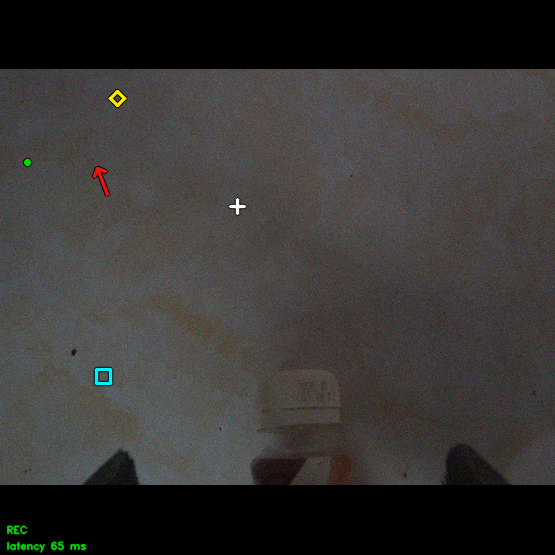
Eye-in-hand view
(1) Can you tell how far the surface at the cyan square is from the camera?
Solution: 0.176 meters
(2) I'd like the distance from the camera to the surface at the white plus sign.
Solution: 0.185 meters
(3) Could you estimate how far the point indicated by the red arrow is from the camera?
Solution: 0.197 meters
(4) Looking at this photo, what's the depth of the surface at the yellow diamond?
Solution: 0.204 meters
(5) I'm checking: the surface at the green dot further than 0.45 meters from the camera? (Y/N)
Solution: N
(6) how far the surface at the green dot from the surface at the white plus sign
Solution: 0.118 meters
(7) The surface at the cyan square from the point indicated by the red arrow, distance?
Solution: 0.100 meters
